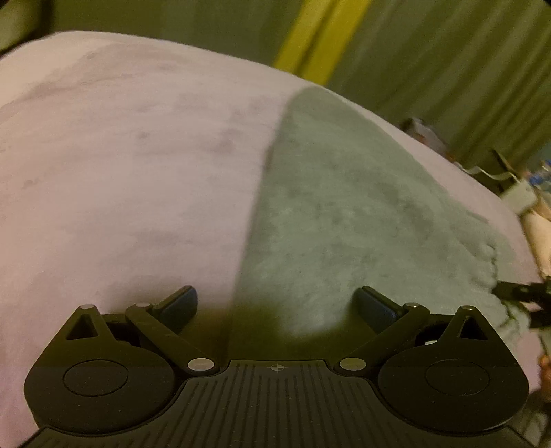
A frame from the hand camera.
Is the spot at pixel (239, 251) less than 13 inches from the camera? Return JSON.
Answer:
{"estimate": true}
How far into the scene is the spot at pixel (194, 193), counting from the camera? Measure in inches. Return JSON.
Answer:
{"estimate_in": 7.3}
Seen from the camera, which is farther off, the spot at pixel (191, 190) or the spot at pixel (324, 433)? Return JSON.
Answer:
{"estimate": "spot at pixel (191, 190)"}
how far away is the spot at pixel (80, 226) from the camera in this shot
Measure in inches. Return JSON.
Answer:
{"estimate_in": 5.5}
